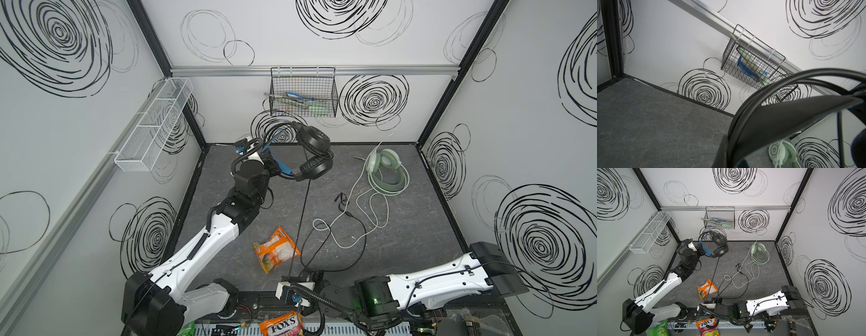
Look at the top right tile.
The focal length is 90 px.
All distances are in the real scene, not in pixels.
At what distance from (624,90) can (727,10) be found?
21.25 inches

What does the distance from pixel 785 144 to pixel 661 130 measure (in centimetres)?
62.5

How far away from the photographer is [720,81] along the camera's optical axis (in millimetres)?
542

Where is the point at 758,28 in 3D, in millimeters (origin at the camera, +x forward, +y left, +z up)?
(398, -121, 226)

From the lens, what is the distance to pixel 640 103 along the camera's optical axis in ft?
1.312

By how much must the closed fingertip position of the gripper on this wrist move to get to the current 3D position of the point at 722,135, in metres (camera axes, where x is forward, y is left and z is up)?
(0.388, 0.041, -0.186)

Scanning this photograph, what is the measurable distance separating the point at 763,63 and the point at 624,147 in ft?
1.909

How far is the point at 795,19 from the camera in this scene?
1.257ft

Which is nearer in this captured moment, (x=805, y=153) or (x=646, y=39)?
(x=646, y=39)

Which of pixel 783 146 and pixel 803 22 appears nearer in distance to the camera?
pixel 803 22

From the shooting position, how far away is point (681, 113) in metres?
0.459

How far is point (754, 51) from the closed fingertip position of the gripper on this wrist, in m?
0.393

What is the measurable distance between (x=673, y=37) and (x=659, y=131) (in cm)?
37.2

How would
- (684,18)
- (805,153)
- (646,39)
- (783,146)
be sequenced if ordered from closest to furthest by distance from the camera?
(684,18) < (646,39) < (783,146) < (805,153)

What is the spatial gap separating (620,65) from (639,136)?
35.7cm

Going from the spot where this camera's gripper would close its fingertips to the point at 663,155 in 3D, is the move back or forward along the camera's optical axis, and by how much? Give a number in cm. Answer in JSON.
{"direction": "forward", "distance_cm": 22.4}

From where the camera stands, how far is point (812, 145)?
0.655 m

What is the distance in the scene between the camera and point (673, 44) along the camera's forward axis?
17.21 inches

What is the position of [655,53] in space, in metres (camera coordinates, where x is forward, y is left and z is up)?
(0.455, 0.364, 0.144)

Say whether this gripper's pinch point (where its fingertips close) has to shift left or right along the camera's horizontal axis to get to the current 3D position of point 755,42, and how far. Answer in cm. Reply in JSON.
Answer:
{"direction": "right", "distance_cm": 10.7}

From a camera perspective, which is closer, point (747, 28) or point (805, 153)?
point (747, 28)

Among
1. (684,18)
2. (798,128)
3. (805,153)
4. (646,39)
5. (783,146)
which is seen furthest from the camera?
(805,153)

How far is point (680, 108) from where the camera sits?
0.474 m

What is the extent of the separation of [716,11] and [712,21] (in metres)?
0.036

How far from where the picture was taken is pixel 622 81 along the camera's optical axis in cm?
43.2

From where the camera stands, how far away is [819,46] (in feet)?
1.439

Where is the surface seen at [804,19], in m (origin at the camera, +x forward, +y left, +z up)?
(0.382, -0.303, 0.253)
